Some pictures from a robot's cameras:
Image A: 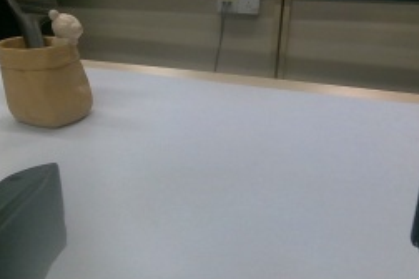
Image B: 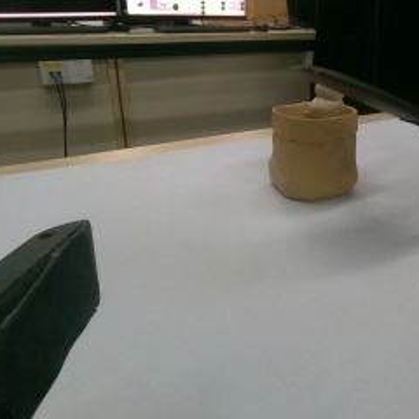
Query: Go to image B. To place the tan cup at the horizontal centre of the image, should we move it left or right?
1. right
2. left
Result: 2
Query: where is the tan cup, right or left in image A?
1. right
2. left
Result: 2
